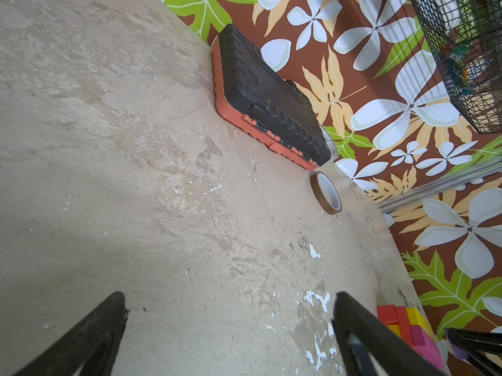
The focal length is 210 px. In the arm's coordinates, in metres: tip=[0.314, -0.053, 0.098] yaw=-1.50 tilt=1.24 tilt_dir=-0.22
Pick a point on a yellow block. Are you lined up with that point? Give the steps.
Yellow block: pixel (416, 319)
Where the gripper would land if lowered straight down: (147, 329)
Offset right in the picture: about 0.428 m
Offset up in the picture: about 0.033 m
Picture right, in the arm's axes = (cos(yaw), sin(yaw)) = (cos(-1.50), sin(-1.50)) = (0.071, -0.997)
Picture up, in the arm's axes = (-sin(yaw), cos(yaw)) = (0.997, 0.071)
Move = offset right * picture right + offset up * picture up = 0.428 * (0.071, -0.997) + 0.033 * (0.997, 0.071) = (0.063, -0.424) m
Target = tip + move = (0.314, -0.053) + (0.063, -0.424) = (0.377, -0.477) m
Length of the move = sqrt(0.063^2 + (-0.424)^2) = 0.429 m
Lined up (within 0.02 m)? 0.429 >= 0.02, so no
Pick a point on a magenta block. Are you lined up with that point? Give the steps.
Magenta block: pixel (424, 342)
Where the gripper would land if lowered straight down: (147, 329)
Offset right in the picture: about 0.414 m
Offset up in the picture: about 0.003 m
Picture right, in the arm's axes = (cos(yaw), sin(yaw)) = (cos(-1.50), sin(-1.50)) = (0.071, -0.997)
Picture up, in the arm's axes = (-sin(yaw), cos(yaw)) = (0.997, 0.071)
Move = offset right * picture right + offset up * picture up = 0.414 * (0.071, -0.997) + 0.003 * (0.997, 0.071) = (0.032, -0.413) m
Target = tip + move = (0.314, -0.053) + (0.032, -0.413) = (0.346, -0.466) m
Length of the move = sqrt(0.032^2 + (-0.413)^2) = 0.414 m
Lined up (within 0.02 m)? 0.414 >= 0.02, so no
